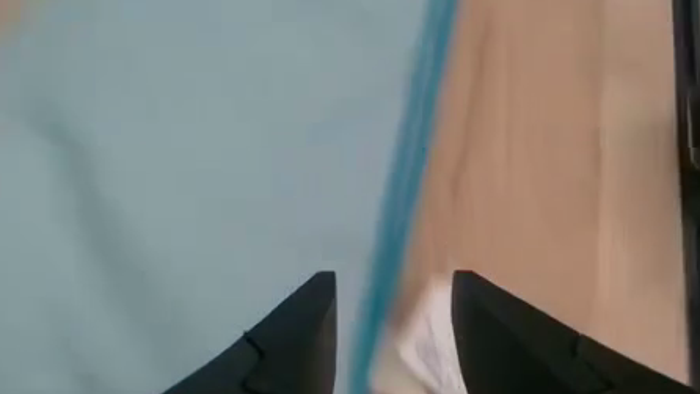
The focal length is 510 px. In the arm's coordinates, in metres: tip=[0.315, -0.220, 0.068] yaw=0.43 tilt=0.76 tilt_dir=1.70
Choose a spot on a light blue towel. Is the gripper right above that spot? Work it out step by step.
Light blue towel: pixel (175, 159)
Where the gripper would land: (320, 339)
Gap right in the picture ≈ -0.057 m
Gap up in the picture ≈ 0.066 m
Picture right, in the arm's axes = (cos(yaw), sin(yaw)) = (cos(0.43), sin(0.43)) = (0.909, 0.417)
Picture up, in the arm's axes = (-sin(yaw), cos(yaw)) = (-0.417, 0.909)
Move = gap right × picture right + gap up × picture up = -0.057 × (0.909, 0.417) + 0.066 × (-0.417, 0.909) = (-0.079, 0.036) m
Target = tip + move = (0.315, -0.220) + (-0.079, 0.036) = (0.236, -0.184) m
Length of the move = √((-0.079)² + 0.036²) = 0.087 m
Lined up (within 0.02 m)? 0.087 ≥ 0.02, so no
